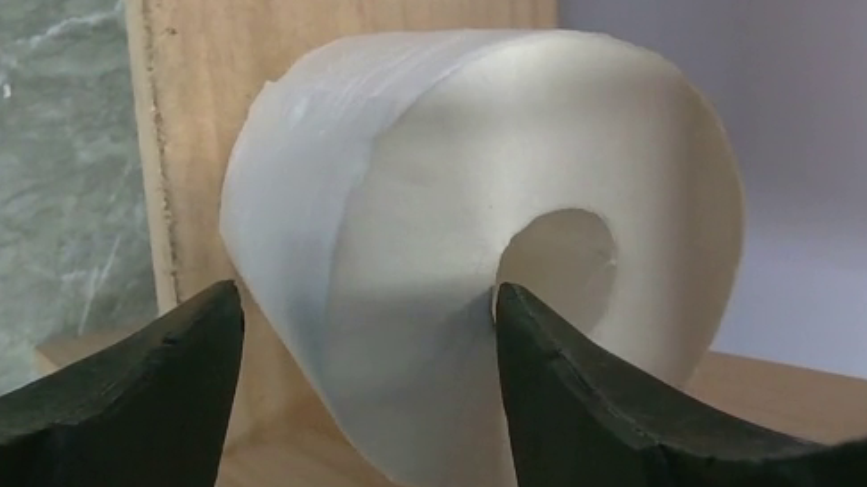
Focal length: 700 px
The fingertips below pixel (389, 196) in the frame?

Yes.

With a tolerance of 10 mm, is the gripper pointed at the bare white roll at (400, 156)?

No.

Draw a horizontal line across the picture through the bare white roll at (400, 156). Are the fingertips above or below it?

Below.

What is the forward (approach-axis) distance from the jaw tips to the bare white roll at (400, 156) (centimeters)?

1.8 cm.

